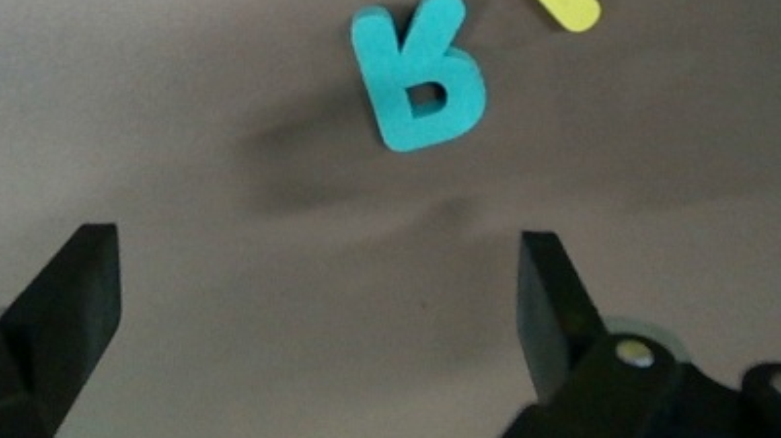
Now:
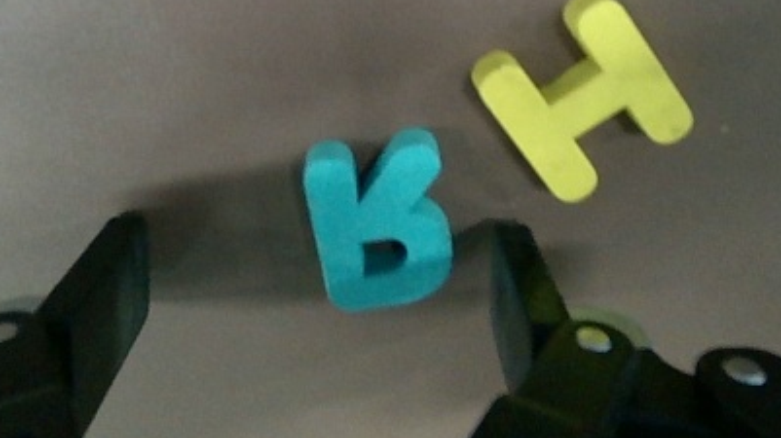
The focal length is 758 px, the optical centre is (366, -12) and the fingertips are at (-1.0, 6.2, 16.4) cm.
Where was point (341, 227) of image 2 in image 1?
[388, 76]
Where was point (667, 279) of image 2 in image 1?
[672, 95]
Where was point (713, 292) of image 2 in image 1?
[716, 104]
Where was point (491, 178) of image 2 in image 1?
[509, 22]
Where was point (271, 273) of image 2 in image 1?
[330, 124]
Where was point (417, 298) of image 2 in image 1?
[461, 133]
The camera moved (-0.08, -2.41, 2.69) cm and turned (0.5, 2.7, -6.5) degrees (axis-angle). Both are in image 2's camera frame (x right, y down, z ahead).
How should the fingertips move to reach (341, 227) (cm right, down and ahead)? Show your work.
Same point in image 1: (388, 76)
Lens distortion: small
Corrected for the turn = (388, 76) rotated by (-0.5, -2.7, 6.5) degrees = (342, 83)
Parallax in y = 83 − 227 = -144 px
Pixels from centre = 83 − (-12) = 95 px
Depth = (focal length × move down − pixels from centre × move ahead) ÷ parallax = (758 × (-2.41) − 95 × 2.69) ÷ (-144) = (-1826.78 − 255.55) ÷ (-144) = -2082.33 ÷ (-144) = 14.5 cm
Right of the camera = (x − centre x) × depth ÷ focal length = (341 − 366) × 14.5 ÷ 758 = -0.5 cm
Down from the camera = (y − centre y) × depth ÷ focal length = (227 − (-12)) × 14.5 ÷ 758 = 4.6 cm
Offset = (right, down, depth) − fingertips = (-0.5, 4.6, 14.5) − (-1.0, 6.2, 16.4) = (0.5, -1.6, -1.9) cm
Is that point where the fingertips would close? maybe
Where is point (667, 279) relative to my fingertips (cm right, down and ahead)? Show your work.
Same point in image 1: (672, 95)
Lens distortion: small
Corrected for the turn = (672, 95) rotated by (-0.5, -2.7, 6.5) degrees = (618, 131)
Parallax in y = 131 − 279 = -148 px
Pixels from centre = 131 − (-12) = 143 px
Depth = (focal length × move down − pixels from centre × move ahead) ÷ parallax = (758 × (-2.41) − 143 × 2.69) ÷ (-148) = (-1826.78 − 384.67) ÷ (-148) = -2211.45 ÷ (-148) = 14.9 cm
Right of the camera = (x − centre x) × depth ÷ focal length = (667 − 366) × 14.9 ÷ 758 = 5.9 cm
Down from the camera = (y − centre y) × depth ÷ focal length = (279 − (-12)) × 14.9 ÷ 758 = 5.7 cm
Offset = (right, down, depth) − fingertips = (5.9, 5.7, 14.9) − (-1.0, 6.2, 16.4) = (6.9, -0.5, -1.5) cm
Is that point where the fingertips would close? no
